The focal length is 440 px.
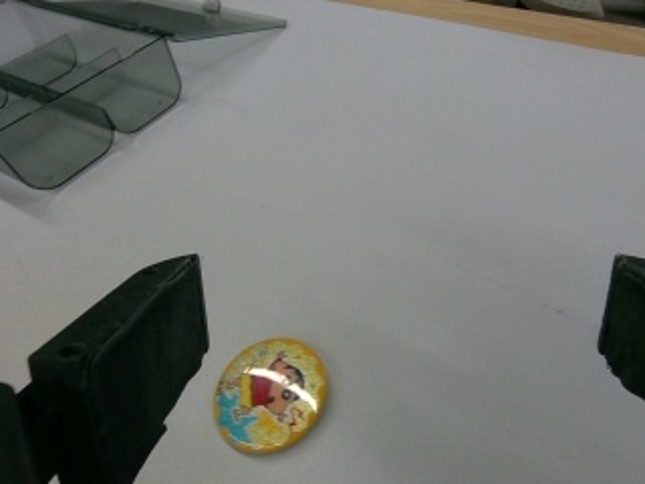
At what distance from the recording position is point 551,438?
5.76 inches

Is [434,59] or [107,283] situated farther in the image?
[434,59]

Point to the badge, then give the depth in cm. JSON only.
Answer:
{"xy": [271, 394], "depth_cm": 16.9}

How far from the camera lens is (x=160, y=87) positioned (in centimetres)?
30.6

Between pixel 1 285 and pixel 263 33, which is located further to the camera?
pixel 263 33

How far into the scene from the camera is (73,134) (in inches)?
10.78

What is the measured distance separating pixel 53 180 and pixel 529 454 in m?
0.283

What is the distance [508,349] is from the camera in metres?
0.170

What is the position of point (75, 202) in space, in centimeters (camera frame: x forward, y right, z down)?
(26.6, -14.2, -2.3)

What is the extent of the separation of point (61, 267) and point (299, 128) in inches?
6.09

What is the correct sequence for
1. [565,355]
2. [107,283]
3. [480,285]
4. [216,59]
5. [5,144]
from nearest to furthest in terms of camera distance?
[565,355]
[480,285]
[107,283]
[5,144]
[216,59]

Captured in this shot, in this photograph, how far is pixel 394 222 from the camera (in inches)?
8.75

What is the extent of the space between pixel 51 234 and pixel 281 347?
154mm

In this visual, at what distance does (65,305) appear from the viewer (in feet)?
0.709

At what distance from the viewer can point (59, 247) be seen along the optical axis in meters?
0.243

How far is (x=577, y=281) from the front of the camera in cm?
18.5

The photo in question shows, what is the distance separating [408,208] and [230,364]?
11.5 cm

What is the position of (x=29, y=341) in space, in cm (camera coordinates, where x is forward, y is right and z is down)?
(20.6, -12.9, 4.4)
